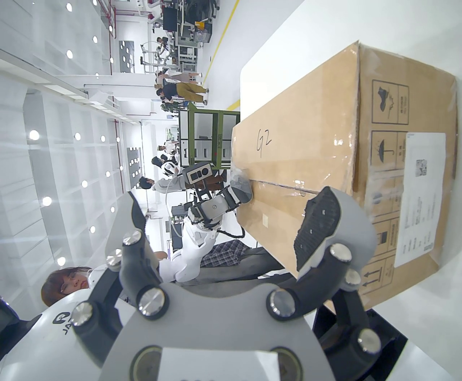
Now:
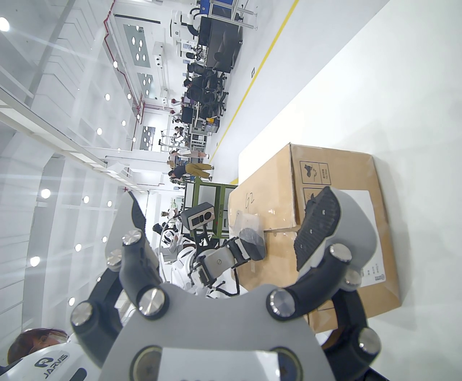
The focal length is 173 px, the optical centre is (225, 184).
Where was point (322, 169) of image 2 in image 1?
[401, 97]
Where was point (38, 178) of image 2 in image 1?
[20, 120]
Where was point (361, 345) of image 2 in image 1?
on the gripper
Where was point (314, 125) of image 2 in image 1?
[364, 19]
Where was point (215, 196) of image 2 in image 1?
[212, 125]
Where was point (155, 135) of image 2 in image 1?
[135, 51]
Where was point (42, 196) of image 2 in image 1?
[32, 138]
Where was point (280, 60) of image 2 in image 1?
out of view
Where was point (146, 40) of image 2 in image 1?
out of view
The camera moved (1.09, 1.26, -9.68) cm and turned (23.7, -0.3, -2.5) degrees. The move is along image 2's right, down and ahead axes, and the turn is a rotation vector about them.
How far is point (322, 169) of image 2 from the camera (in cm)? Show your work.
Match in image 1: (401, 97)
Lens distortion: too large to triangulate
Depth ≈ 24.5 cm
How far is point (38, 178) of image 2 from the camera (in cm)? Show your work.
Match in image 1: (20, 120)
Lens distortion: too large to triangulate
Depth ≈ 384.4 cm
